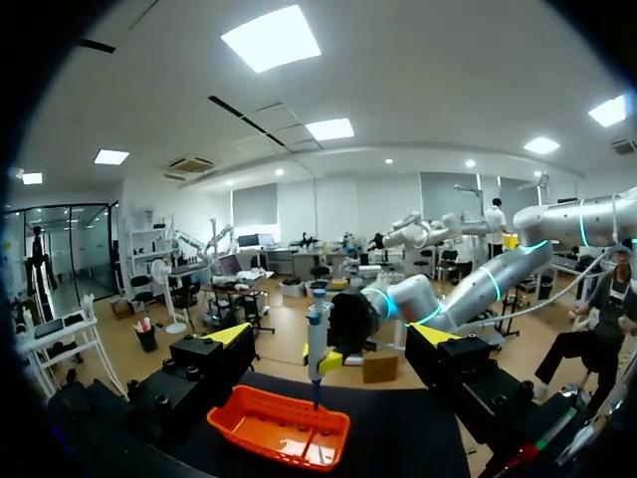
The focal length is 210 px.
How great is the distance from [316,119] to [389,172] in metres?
2.924

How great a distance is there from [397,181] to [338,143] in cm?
209.2

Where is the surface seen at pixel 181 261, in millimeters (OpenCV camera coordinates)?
(-3369, 272, 4000)

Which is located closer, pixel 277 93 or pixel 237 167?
pixel 277 93

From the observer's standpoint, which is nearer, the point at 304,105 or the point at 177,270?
the point at 304,105

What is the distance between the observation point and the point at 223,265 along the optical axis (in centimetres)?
196.9

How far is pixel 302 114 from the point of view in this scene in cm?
219.0

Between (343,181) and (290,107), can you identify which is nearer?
(290,107)

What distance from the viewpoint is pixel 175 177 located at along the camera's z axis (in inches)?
129.20

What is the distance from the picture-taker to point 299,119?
2336 millimetres

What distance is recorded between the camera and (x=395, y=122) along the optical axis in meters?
2.447

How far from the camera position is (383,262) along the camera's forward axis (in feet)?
8.208

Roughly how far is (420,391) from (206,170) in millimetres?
4750

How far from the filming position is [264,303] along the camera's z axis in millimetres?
3103

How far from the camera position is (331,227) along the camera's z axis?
203.30 inches

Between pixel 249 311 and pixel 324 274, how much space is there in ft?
4.353

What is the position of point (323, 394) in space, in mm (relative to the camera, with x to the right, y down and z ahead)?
(-13, 419, 506)

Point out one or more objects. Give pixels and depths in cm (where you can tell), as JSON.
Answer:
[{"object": "pipette", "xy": [316, 338], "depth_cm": 27.3}, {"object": "orange tray", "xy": [278, 428]}]
